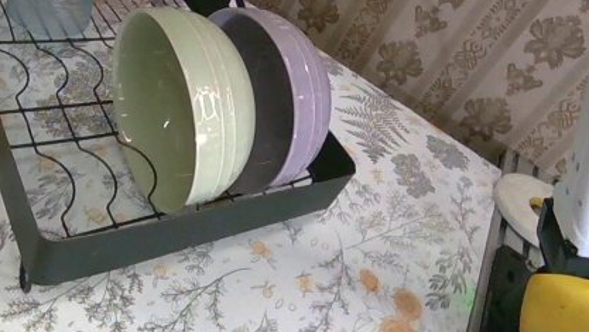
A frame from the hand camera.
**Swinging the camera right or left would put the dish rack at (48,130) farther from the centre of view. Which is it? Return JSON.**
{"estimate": "right"}

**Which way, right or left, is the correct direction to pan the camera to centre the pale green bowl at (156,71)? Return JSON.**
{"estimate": "left"}

